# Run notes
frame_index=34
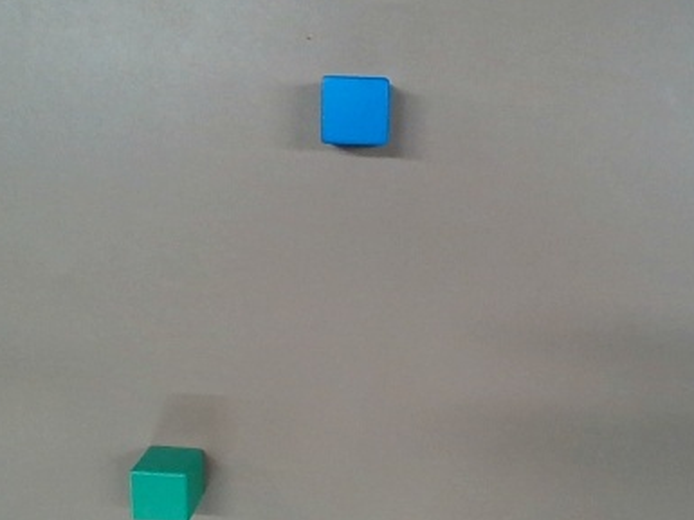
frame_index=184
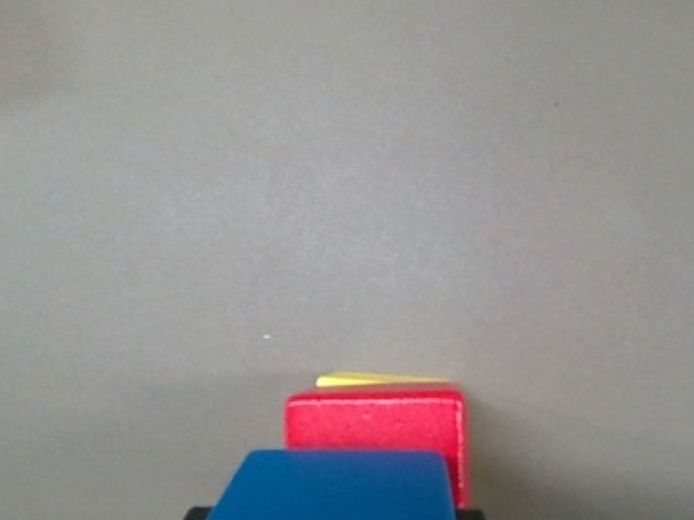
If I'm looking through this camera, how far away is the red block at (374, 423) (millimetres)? 195
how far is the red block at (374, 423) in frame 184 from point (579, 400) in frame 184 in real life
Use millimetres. 118
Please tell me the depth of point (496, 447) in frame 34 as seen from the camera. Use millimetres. 620
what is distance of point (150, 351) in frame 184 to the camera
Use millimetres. 301
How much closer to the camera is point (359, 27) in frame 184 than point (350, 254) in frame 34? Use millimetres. 294
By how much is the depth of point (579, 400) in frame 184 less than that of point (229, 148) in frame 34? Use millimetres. 315
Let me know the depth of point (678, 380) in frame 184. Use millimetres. 270
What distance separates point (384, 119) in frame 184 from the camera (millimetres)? 298
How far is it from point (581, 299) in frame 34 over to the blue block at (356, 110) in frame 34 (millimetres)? 251
